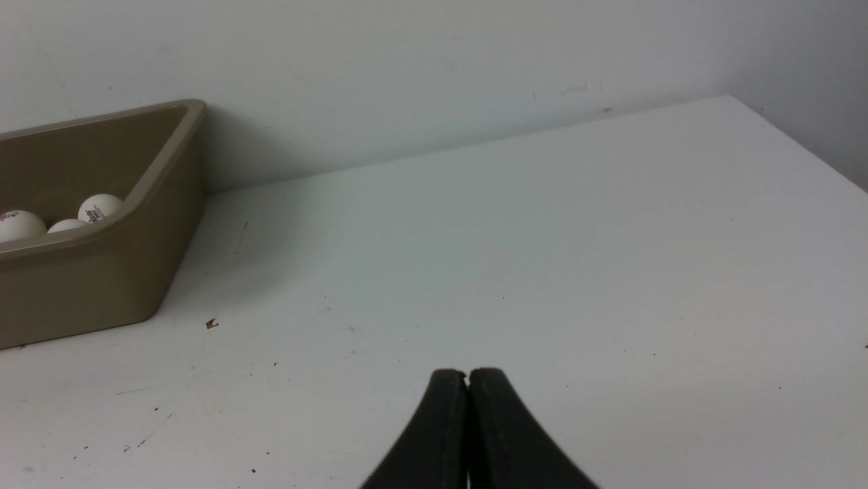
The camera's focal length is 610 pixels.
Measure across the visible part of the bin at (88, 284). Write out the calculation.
Actual size ≈ 15.0 cm
Opposite edges: (28, 224), (199, 224)
Size in the image = 199 − 28 = 171 px
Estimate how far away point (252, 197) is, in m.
0.568
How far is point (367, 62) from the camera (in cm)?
54.2
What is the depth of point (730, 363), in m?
0.319
